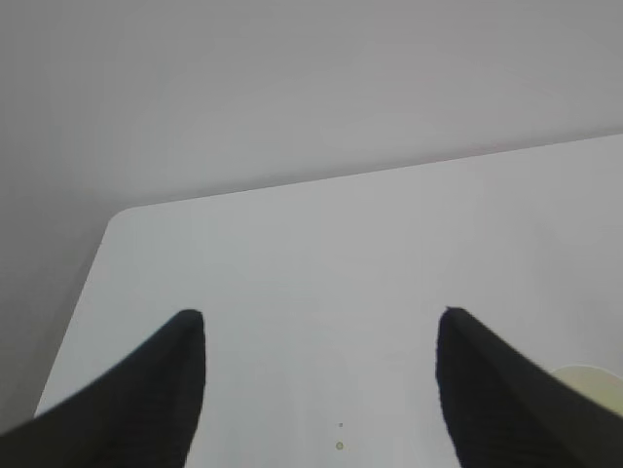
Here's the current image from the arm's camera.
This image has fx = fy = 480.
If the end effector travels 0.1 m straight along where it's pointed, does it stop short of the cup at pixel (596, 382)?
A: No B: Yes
B: Yes
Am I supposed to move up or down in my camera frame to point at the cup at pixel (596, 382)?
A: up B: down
B: down
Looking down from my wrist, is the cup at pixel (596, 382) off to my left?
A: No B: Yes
A: No
